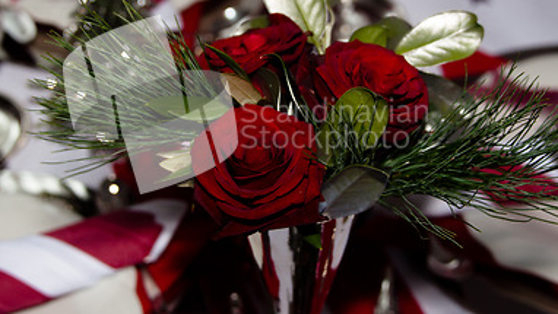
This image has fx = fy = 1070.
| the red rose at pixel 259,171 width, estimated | 6.7 cm. |
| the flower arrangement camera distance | 56.4 cm. |
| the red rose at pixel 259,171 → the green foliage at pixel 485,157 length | 12.3 cm. |
